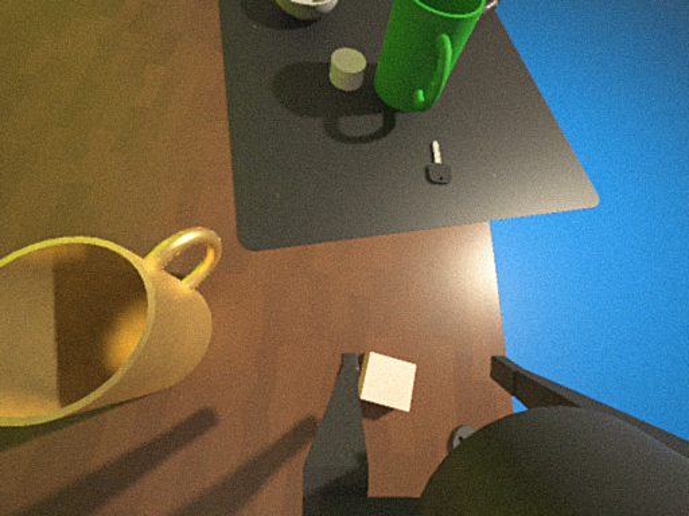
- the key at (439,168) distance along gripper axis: 13.6 cm
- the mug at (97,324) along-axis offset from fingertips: 4.6 cm
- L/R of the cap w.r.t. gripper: left
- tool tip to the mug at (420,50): 26.3 cm
